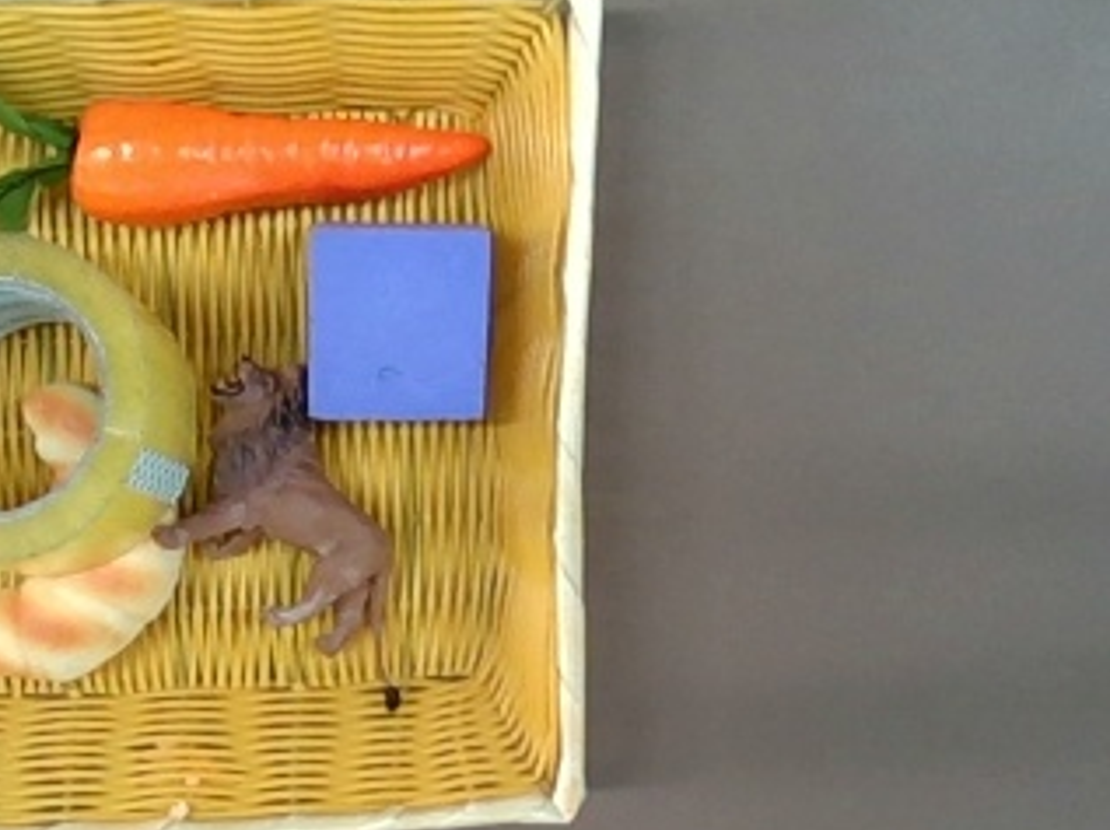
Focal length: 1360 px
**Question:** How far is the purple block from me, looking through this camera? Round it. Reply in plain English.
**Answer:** 45 centimeters from the camera.

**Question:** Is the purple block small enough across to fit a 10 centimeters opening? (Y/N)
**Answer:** Y.

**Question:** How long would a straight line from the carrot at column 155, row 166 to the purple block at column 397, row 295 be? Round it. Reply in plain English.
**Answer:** Around 10 centimeters.

